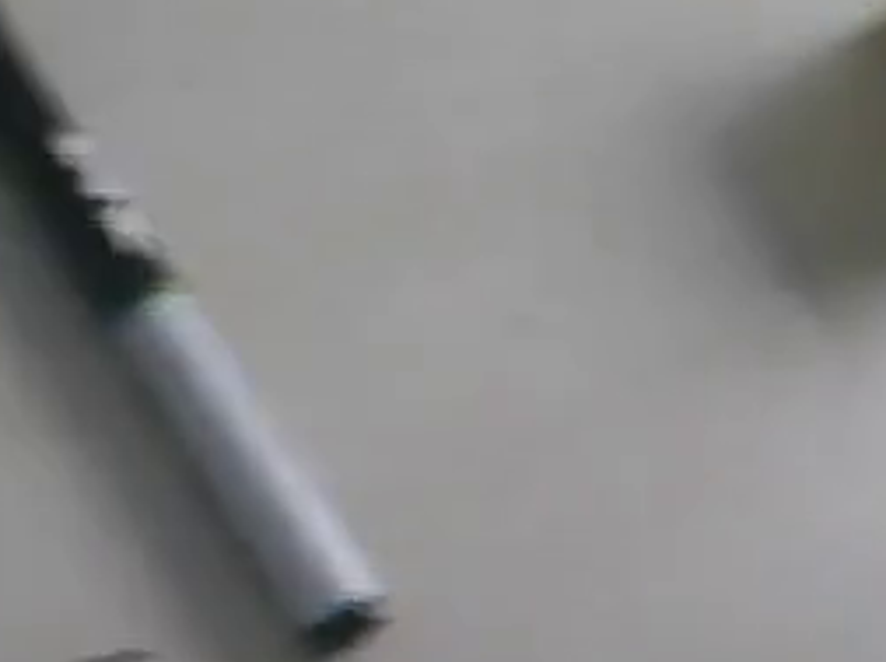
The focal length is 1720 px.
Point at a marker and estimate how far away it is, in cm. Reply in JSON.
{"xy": [316, 572], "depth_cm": 31.1}
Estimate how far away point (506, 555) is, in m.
0.33
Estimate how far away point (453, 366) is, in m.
0.34
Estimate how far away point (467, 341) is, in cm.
34.4
